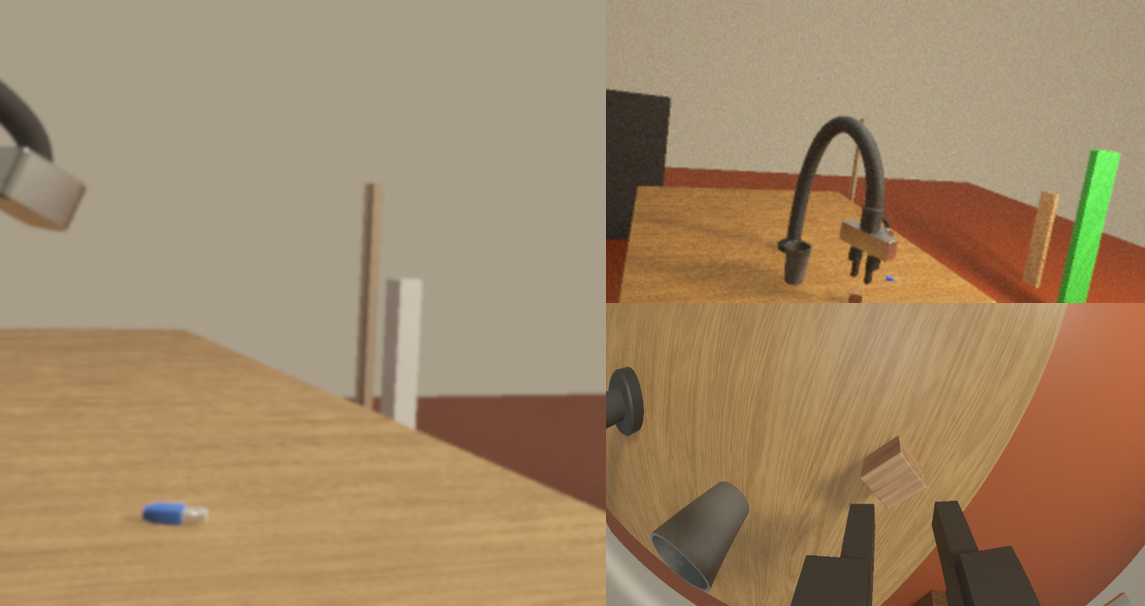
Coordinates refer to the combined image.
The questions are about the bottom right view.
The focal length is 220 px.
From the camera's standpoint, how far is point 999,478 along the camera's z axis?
0.944m

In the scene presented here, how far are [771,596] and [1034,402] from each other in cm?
109.9

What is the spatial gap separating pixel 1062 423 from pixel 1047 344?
1033 mm

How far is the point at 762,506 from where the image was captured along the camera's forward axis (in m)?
0.199

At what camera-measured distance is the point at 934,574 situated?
126.6 centimetres

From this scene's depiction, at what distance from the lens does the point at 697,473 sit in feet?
0.624

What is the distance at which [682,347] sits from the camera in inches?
5.26

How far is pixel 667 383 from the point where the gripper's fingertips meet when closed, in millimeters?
252

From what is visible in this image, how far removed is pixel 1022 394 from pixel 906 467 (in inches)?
4.21

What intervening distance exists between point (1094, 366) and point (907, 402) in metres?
1.249

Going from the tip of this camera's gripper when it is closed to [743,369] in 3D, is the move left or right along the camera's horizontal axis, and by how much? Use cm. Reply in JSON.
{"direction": "left", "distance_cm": 11.9}

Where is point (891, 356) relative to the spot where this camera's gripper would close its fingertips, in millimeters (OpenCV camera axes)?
(-5, -96, 25)

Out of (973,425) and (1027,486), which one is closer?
(973,425)

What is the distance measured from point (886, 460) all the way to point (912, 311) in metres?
0.099

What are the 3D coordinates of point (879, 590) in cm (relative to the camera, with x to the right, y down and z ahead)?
(0.5, 17.4, 24.8)

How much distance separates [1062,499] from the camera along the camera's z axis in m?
0.984

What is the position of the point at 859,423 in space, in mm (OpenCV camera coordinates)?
(-11, -22, 158)

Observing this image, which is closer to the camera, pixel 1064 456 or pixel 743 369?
pixel 743 369

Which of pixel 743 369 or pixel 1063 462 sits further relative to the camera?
pixel 1063 462

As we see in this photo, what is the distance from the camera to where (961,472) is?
0.170 metres

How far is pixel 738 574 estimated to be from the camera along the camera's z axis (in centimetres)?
26.9

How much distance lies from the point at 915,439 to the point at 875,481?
4.5cm

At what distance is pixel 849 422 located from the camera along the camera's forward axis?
0.521ft

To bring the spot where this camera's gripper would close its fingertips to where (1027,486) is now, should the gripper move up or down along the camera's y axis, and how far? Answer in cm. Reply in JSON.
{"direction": "down", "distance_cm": 13.2}

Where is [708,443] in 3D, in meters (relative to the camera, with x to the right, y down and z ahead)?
(-0.163, -0.010, 0.174)
